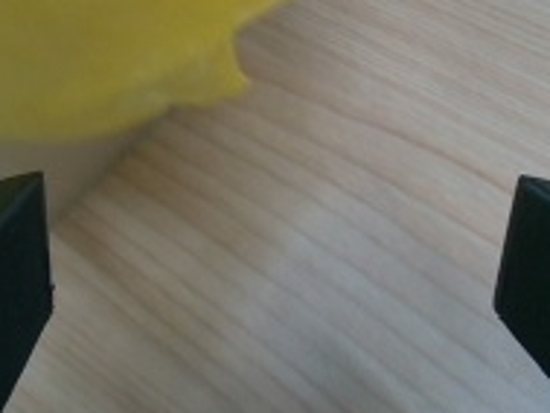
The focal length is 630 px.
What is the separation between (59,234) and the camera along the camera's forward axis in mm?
137

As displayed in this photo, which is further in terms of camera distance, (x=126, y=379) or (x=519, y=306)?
(x=126, y=379)

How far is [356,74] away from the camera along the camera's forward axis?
6.71 inches

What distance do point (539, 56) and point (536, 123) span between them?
2.5 centimetres

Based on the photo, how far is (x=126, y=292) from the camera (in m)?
0.131

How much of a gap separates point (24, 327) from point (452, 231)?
99 mm

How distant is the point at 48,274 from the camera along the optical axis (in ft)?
0.295

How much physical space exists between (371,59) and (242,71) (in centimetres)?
3.5

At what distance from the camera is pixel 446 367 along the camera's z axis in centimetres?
13.1

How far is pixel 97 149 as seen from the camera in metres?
0.142

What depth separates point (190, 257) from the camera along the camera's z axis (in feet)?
0.450

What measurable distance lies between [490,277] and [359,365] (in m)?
0.036

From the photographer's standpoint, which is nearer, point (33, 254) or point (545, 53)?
point (33, 254)

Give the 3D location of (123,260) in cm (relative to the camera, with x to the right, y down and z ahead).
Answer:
(-3.3, 1.2, 13.5)

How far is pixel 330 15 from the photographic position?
181 mm

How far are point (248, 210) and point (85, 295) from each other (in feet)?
0.133

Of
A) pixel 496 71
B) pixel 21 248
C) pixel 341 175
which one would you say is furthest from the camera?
pixel 496 71

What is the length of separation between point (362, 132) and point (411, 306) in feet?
0.152

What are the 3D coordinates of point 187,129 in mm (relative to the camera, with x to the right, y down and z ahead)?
(-22, -19, 155)

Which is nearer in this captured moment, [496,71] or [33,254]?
[33,254]

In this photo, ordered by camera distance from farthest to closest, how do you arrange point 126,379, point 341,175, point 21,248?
1. point 341,175
2. point 126,379
3. point 21,248

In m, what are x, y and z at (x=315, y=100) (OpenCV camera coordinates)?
(0.010, -0.028, 0.164)

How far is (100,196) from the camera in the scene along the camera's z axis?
14.3 centimetres
